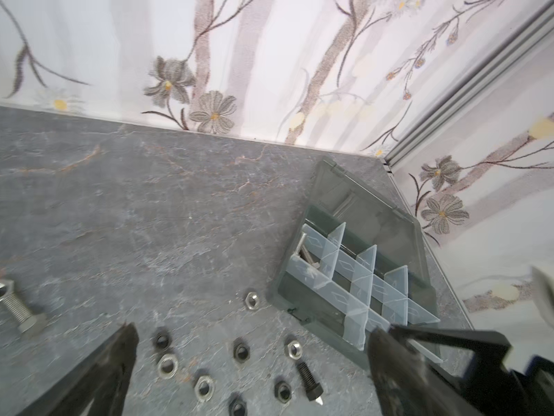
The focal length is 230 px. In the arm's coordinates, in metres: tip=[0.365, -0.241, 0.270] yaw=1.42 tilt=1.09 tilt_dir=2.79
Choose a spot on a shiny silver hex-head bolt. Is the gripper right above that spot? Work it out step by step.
Shiny silver hex-head bolt: pixel (0, 292)
Spot straight below the gripper: (177, 361)
Offset right in the image ≈ -0.209 m
Offset up in the image ≈ 0.063 m
Image right, in the arm's axes = (cos(yaw), sin(yaw)) = (cos(1.42), sin(1.42)) = (0.150, 0.989)
Image up, in the arm's axes = (-sin(yaw), cos(yaw)) = (-0.989, 0.150)
Move = offset right · image right + offset up · image up = -0.209 · (0.150, 0.989) + 0.063 · (-0.989, 0.150) = (-0.094, -0.197) m
Goal = tip + move = (0.365, -0.241) + (-0.094, -0.197) = (0.271, -0.438) m
Length of the move = √((-0.094)² + (-0.197)²) = 0.218 m
Lined up (within 0.02 m)? 0.218 ≥ 0.02, so no
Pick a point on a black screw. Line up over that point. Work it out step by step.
Black screw: pixel (312, 387)
Spot straight below the gripper: (177, 361)
Offset right in the image ≈ 0.185 m
Offset up in the image ≈ -0.028 m
Image right, in the arm's axes = (cos(yaw), sin(yaw)) = (cos(1.42), sin(1.42)) = (0.150, 0.989)
Image up, in the arm's axes = (-sin(yaw), cos(yaw)) = (-0.989, 0.150)
Move = offset right · image right + offset up · image up = 0.185 · (0.150, 0.989) + (-0.028) · (-0.989, 0.150) = (0.055, 0.179) m
Goal = tip + move = (0.365, -0.241) + (0.055, 0.179) = (0.420, -0.062) m
Length of the move = √(0.055² + 0.179²) = 0.187 m
Lined up before moving (within 0.02 m)? 0.187 ≥ 0.02, so no
